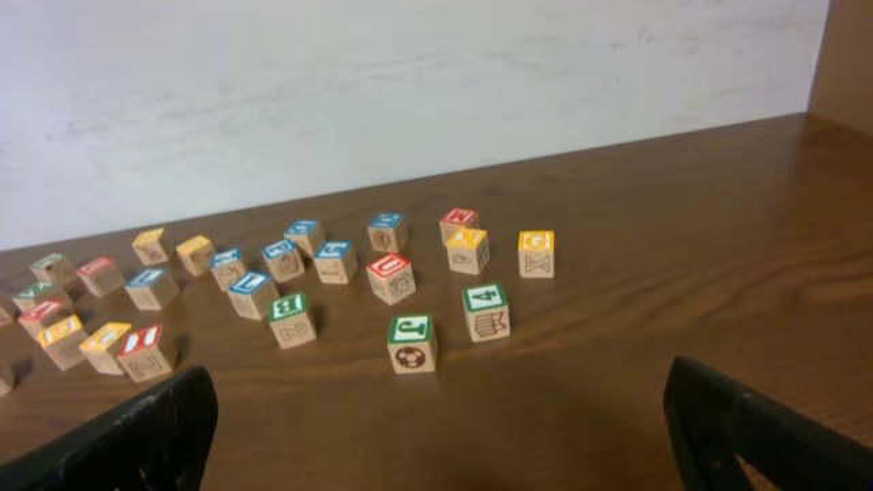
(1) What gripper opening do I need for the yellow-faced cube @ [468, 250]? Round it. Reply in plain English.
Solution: Edge to edge, the yellow-faced cube @ [468, 250] spans 4 centimetres.
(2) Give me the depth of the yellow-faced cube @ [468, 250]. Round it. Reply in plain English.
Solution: Along the camera's viewing axis, the yellow-faced cube @ [468, 250] is 40 centimetres out.
